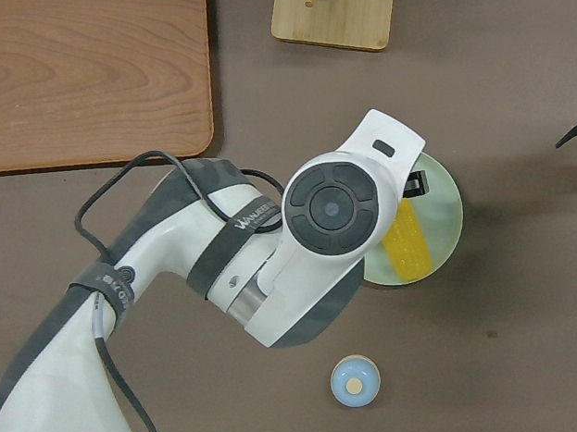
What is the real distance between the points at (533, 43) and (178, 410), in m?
0.68
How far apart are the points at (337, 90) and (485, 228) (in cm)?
27.6
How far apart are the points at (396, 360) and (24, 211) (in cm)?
53.2
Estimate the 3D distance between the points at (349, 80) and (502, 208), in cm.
27.2
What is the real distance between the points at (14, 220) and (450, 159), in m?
0.59
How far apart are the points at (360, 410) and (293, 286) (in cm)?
40.1
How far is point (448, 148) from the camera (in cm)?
85.5
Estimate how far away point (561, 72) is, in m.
0.87
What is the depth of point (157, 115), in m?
0.85
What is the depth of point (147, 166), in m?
0.85
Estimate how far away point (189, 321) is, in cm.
84.0
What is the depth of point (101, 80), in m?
0.85
